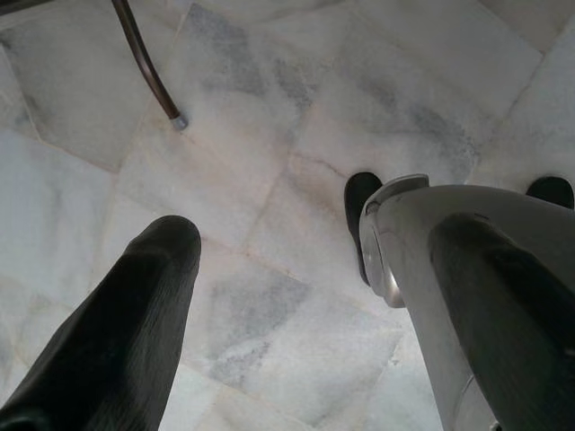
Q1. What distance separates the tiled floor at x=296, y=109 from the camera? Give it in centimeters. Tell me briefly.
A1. Its depth is about 58.6 cm.

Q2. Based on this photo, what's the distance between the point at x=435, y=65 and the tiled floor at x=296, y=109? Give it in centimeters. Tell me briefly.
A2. Straight line: 22.1 cm.

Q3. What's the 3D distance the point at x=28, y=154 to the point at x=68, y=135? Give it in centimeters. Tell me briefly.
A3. That's roughly 8.8 cm.

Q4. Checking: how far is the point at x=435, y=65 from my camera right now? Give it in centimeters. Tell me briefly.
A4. It's roughly 55.8 cm from the lens.

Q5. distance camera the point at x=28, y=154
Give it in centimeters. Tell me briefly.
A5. I'd estimate 64.8 cm.

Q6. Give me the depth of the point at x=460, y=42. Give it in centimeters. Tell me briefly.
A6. Depth: 55.1 cm.

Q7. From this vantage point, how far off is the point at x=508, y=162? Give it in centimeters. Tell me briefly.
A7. Looks like 56.4 cm.

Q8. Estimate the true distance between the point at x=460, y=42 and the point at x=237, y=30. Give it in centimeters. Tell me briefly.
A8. Approximately 34.4 cm.

